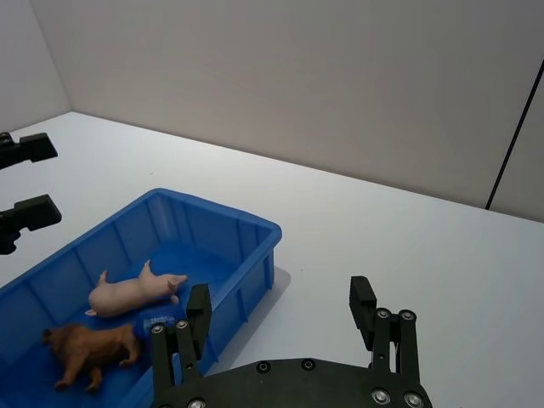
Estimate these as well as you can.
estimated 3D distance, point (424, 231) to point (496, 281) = 9.7 cm
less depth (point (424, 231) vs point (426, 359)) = Point (426, 359)
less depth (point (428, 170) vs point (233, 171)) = Point (428, 170)
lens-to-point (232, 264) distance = 38.7 cm
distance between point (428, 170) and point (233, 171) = 30.5 cm
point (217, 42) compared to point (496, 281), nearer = Point (496, 281)
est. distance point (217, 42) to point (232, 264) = 37.4 cm
